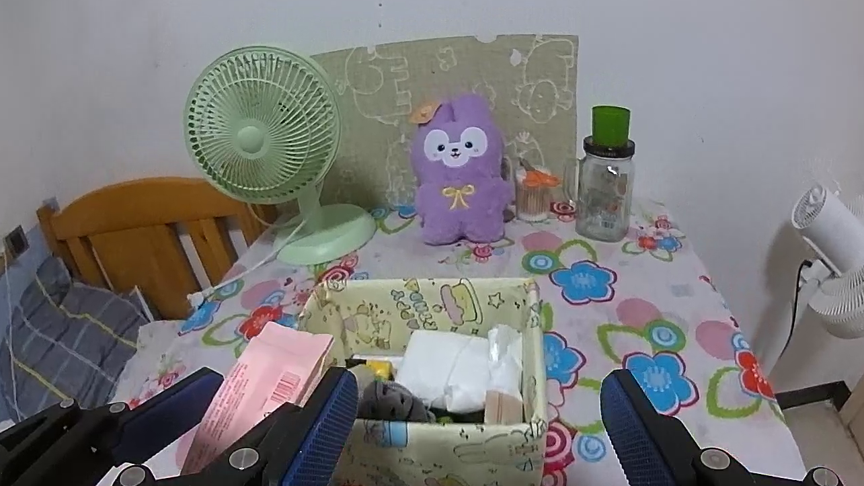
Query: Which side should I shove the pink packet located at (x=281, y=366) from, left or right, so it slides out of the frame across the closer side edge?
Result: Right.
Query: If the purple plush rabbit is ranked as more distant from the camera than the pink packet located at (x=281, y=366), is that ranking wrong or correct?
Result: Correct.
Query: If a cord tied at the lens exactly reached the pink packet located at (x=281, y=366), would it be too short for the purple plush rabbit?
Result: Yes.
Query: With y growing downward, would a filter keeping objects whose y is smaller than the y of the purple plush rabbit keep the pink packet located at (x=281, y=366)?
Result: No.
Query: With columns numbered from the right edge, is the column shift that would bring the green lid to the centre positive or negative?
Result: Positive.
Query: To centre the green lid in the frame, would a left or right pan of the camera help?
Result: Right.
